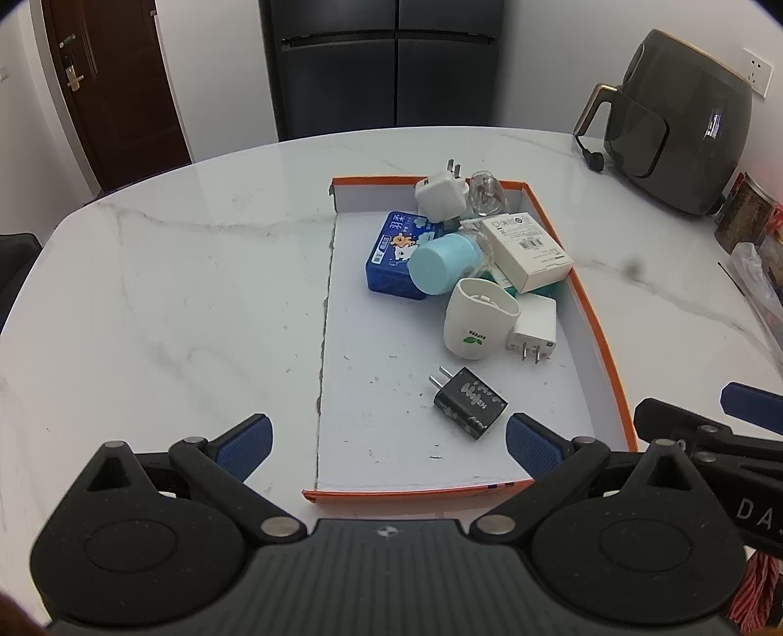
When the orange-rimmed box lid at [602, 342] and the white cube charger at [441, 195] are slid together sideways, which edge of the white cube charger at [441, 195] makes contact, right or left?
right
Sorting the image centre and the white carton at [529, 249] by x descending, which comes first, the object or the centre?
the object
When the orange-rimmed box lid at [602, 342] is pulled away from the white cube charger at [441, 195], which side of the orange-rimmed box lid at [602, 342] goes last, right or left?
left
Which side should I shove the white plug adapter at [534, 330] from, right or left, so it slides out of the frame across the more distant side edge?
right
